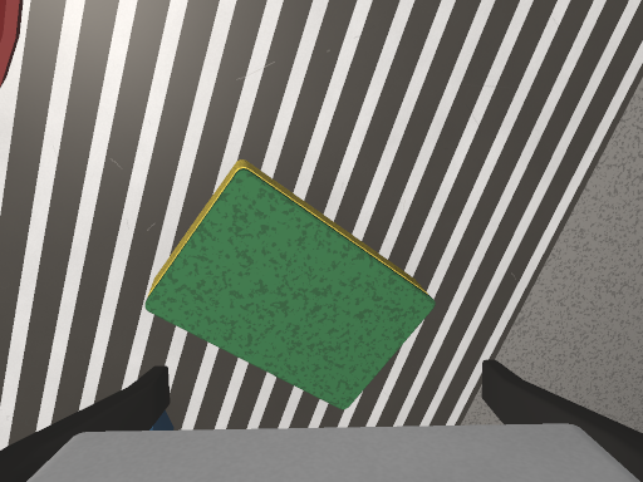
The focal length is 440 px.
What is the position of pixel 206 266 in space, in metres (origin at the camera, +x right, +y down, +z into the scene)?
(-0.047, 0.011, 0.182)

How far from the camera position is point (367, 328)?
0.207 m

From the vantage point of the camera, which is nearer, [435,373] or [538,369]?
[435,373]

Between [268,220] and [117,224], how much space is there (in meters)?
0.070

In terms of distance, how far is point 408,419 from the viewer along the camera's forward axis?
0.269 meters

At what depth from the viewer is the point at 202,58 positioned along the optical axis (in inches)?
7.04

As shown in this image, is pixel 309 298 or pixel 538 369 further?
pixel 538 369

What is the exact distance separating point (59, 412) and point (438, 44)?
25.3 centimetres

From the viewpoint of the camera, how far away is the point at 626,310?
3.622 feet

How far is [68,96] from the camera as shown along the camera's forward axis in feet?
0.572

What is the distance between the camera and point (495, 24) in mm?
196

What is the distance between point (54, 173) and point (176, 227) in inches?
2.08

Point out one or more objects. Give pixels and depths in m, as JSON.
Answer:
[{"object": "sponge", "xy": [288, 289], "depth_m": 0.192}]

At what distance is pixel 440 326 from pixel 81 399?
0.630ft

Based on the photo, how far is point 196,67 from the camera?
0.180 m

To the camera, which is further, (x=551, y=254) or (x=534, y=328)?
(x=534, y=328)

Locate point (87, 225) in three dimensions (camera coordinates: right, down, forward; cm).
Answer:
(-10.2, -0.7, 19.3)

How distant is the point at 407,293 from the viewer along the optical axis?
0.672 ft
